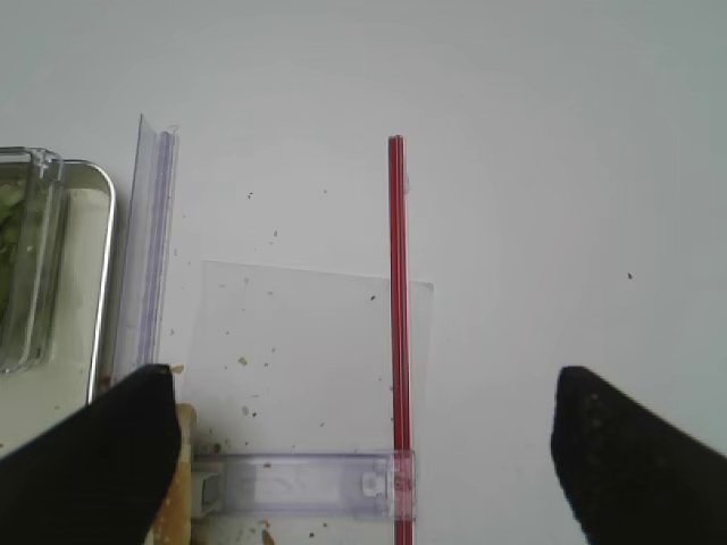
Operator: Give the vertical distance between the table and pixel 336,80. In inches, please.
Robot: 0.0 in.
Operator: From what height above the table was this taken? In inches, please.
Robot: 14.3 in.
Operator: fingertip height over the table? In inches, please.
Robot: 9.4 in.
